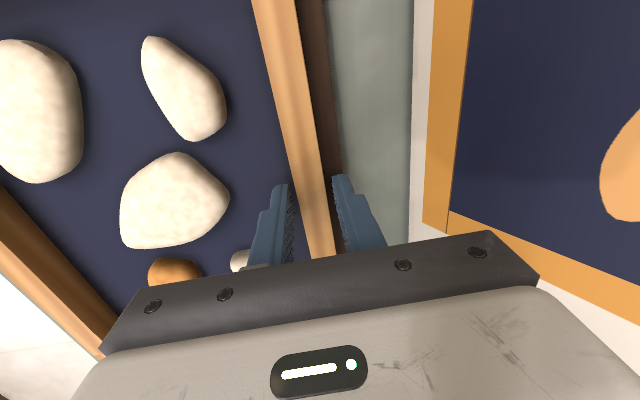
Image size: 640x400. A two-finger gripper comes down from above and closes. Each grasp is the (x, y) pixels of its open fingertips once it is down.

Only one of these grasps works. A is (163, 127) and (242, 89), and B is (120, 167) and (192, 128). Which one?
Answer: A

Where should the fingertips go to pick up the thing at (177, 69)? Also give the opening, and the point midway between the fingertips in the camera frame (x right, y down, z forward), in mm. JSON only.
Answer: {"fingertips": [[148, 110], [232, 67]], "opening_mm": 54, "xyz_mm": [-71, -60, 136]}

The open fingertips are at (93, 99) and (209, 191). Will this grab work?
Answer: No

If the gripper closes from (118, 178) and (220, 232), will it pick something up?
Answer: Yes

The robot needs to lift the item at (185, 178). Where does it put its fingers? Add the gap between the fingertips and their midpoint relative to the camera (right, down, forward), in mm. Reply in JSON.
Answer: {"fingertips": [[114, 166], [214, 241]], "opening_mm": 77, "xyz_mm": [-102, 5, 171]}

